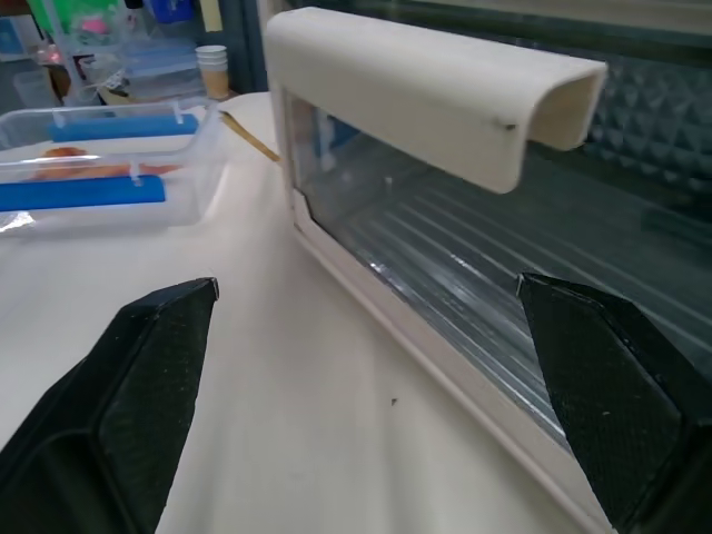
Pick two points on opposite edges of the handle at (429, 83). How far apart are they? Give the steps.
True size ≈ 3.8 cm
Edge pixels: (416, 157), (440, 31)
Size in pixels = √((440 - 416)² + (157 - 31)²) = 128 px
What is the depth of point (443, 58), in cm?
11.7
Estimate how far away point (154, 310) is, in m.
0.075
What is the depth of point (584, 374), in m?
0.075
